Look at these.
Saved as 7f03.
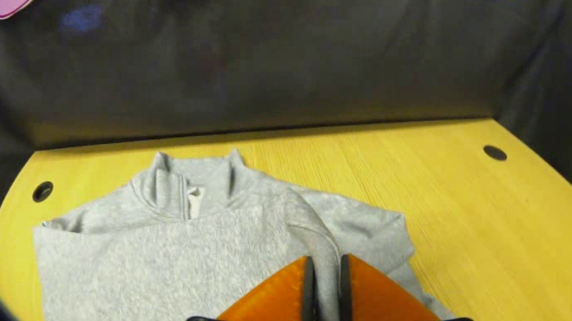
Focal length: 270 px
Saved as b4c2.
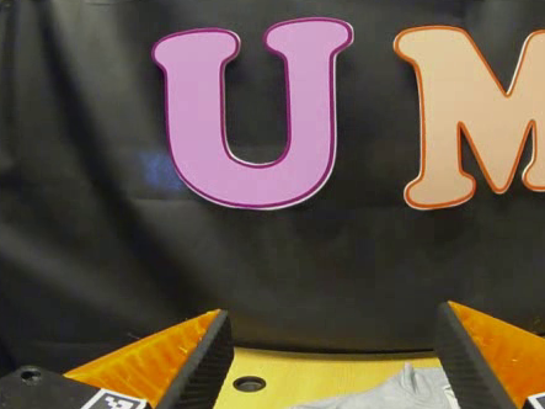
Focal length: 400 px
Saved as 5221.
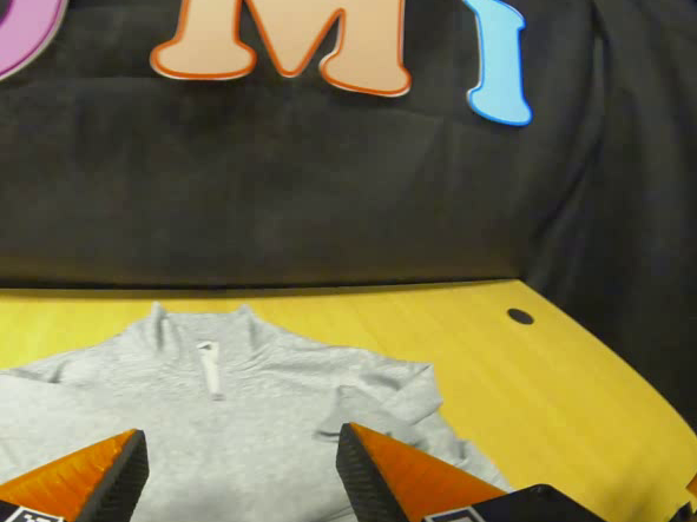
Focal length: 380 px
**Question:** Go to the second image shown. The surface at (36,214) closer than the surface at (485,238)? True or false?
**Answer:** False

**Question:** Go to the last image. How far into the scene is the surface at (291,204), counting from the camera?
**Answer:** The depth is 46.1 cm.

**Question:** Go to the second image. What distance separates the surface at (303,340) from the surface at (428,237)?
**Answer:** Close to 29.6 cm.

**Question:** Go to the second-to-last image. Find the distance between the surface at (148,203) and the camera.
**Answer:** The surface at (148,203) sits about 65.6 cm away.

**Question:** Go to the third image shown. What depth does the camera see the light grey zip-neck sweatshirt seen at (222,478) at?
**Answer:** That's 23.4 cm.

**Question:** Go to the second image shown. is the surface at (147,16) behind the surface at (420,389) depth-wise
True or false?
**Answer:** True

